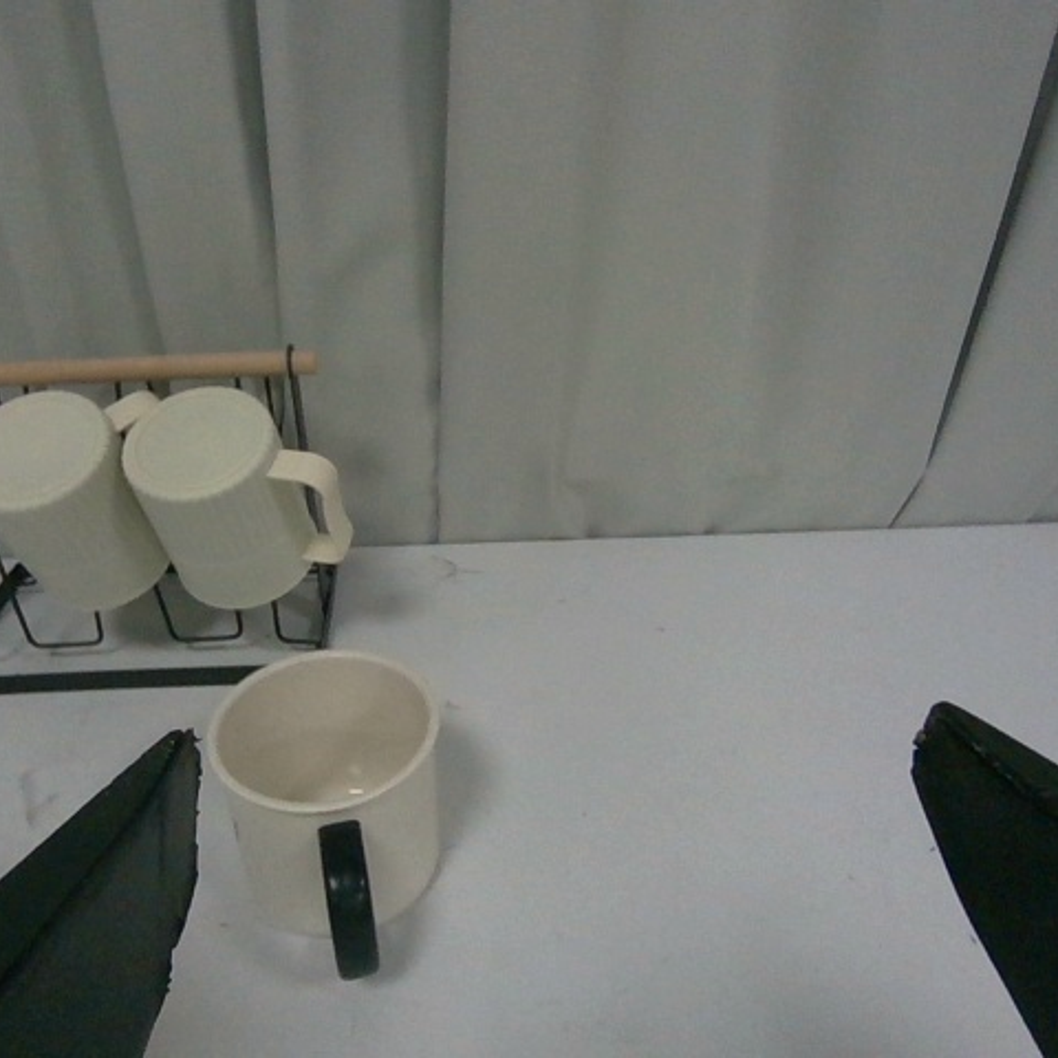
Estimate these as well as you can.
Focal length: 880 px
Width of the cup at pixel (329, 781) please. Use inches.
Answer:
roughly 3.4 in
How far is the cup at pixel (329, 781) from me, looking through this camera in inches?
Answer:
roughly 17.4 in
